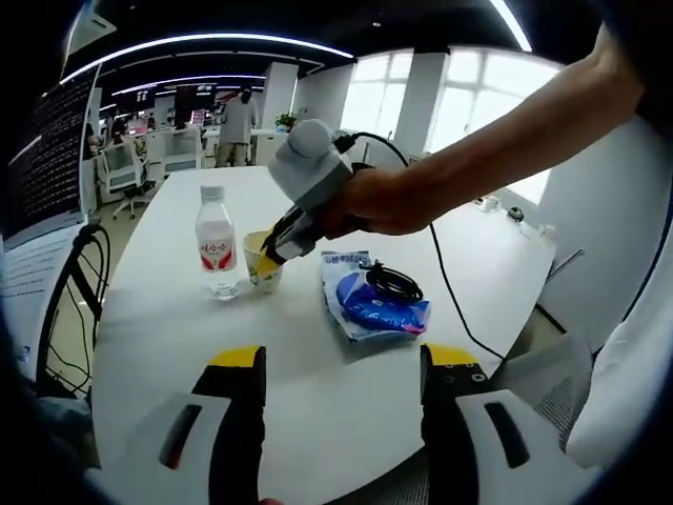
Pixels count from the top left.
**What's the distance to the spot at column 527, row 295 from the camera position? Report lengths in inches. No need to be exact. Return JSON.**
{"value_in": 19}

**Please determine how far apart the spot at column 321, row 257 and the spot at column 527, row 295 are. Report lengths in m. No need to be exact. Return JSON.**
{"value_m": 0.60}

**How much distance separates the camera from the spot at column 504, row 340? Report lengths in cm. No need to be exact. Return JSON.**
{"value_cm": 33}

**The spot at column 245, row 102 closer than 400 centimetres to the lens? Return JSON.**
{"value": true}

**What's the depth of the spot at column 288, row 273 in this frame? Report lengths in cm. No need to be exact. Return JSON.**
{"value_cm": 40}

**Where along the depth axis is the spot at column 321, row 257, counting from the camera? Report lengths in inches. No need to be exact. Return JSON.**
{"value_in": 18}

